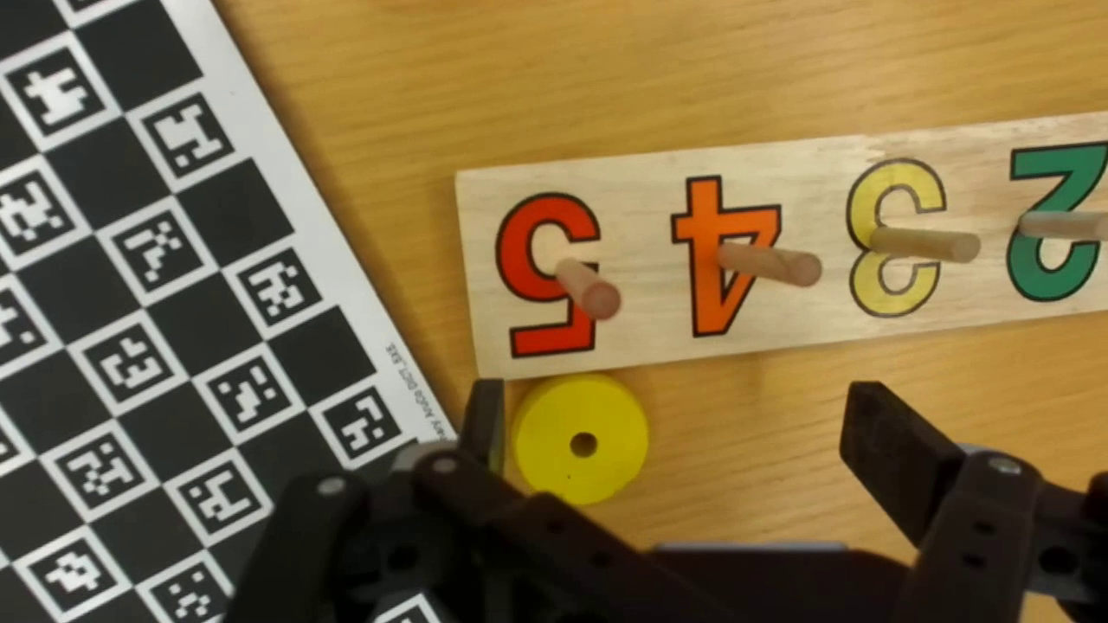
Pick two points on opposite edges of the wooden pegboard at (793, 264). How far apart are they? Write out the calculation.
Physical span ≈ 5.3 cm
Endpoints: (780, 142), (802, 346)
Span in pixels = √((802 − 780)² + (346 − 142)²) = 205 px
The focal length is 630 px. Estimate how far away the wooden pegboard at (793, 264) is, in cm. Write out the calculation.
Distance = focal length × physical span / span in pixels = 630 × 5.3 / 205 = 16.3 cm
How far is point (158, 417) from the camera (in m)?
0.157
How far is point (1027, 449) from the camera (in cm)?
19.5
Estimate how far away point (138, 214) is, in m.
0.149
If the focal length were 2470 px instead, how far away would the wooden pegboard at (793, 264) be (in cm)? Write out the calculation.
Distance = focal length × physical span / span in pixels = 2470 × 5.3 / 205 = 63.9 cm
